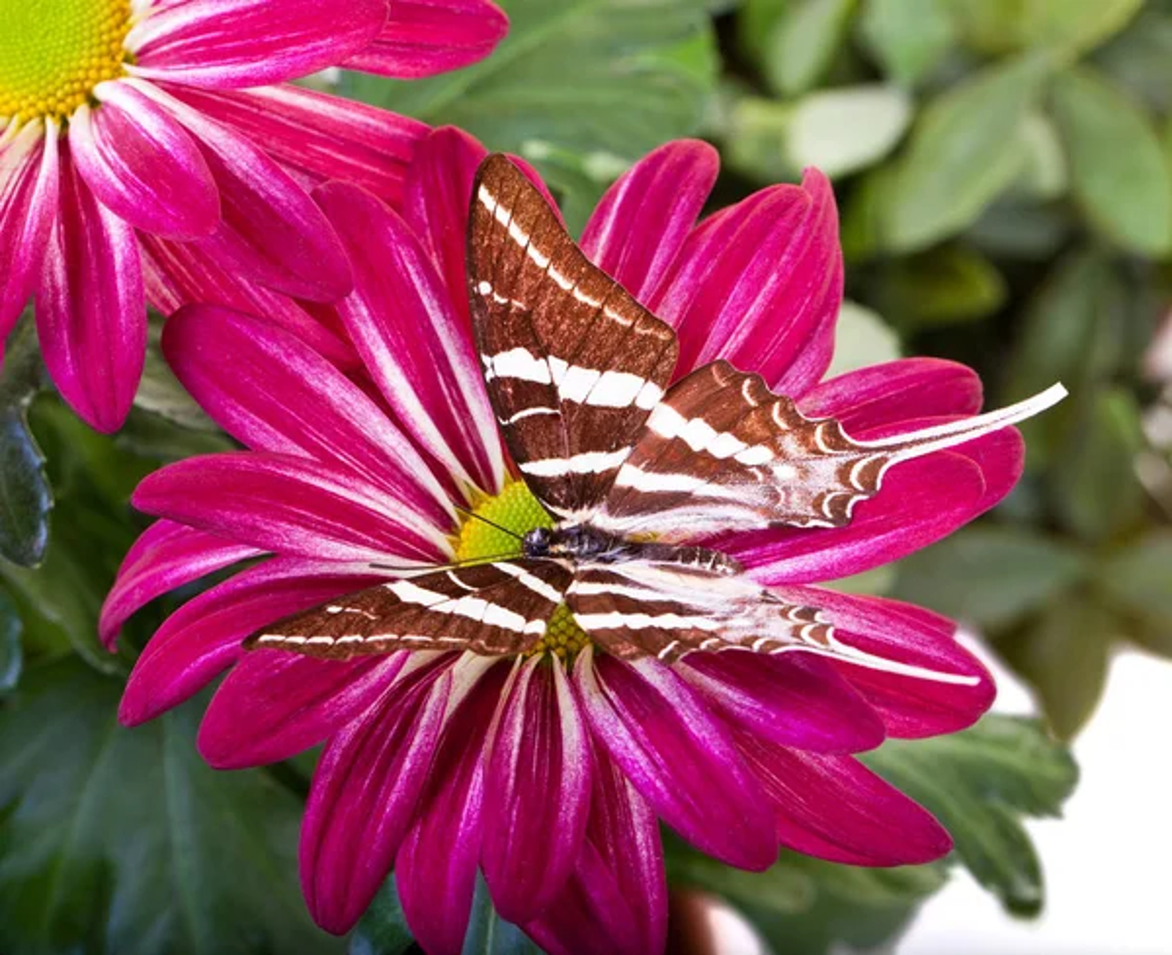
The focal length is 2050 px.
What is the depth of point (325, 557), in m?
0.22
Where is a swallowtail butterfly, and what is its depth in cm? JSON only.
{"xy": [624, 471], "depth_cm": 21.5}
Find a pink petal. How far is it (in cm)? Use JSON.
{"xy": [293, 510], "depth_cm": 21.5}
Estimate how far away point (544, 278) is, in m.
0.21
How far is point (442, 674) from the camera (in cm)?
22.2
